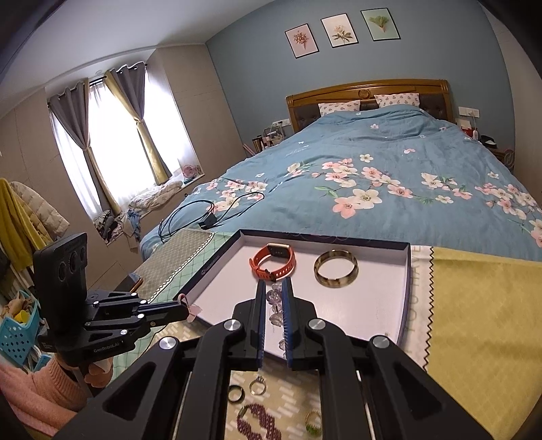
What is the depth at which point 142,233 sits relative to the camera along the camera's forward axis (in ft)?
6.171

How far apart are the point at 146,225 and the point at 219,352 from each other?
7.451 ft

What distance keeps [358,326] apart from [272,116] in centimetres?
268.4

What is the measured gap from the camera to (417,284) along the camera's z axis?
0.211 metres

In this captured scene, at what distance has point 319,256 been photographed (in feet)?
0.979

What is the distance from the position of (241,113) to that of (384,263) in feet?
9.614

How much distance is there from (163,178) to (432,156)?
8.737 ft

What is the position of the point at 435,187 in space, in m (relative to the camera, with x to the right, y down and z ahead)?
(0.550, -0.157, 0.528)

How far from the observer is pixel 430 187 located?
0.540 meters

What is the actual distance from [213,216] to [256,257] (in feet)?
1.762

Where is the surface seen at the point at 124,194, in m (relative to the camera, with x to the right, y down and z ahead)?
(-1.751, -0.479, 1.983)

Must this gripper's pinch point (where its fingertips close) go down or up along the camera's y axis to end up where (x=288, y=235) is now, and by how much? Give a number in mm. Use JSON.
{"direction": "up", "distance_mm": 35}

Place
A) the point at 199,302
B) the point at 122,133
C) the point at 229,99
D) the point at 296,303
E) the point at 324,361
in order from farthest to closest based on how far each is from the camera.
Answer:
the point at 229,99
the point at 122,133
the point at 199,302
the point at 296,303
the point at 324,361

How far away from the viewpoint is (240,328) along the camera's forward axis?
0.248 feet

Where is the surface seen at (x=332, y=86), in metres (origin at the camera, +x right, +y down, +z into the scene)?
(0.622, -1.536, 1.701)

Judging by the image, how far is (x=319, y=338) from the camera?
7.2 centimetres

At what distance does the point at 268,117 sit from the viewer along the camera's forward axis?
238.7 cm

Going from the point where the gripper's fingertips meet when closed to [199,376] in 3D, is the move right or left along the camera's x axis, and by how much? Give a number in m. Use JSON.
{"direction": "left", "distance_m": 0.023}

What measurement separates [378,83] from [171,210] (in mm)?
2560

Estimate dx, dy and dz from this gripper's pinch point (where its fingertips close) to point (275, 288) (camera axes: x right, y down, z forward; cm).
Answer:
(0.3, 3.9, 15.3)

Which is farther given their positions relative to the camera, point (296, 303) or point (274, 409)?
point (274, 409)

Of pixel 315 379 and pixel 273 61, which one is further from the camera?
pixel 273 61

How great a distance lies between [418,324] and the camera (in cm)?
17.2

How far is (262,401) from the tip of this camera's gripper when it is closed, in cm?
13.6

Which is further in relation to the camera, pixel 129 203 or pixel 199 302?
pixel 129 203

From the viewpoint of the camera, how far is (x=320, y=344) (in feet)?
0.234

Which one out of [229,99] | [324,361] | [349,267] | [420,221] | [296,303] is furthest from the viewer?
[229,99]
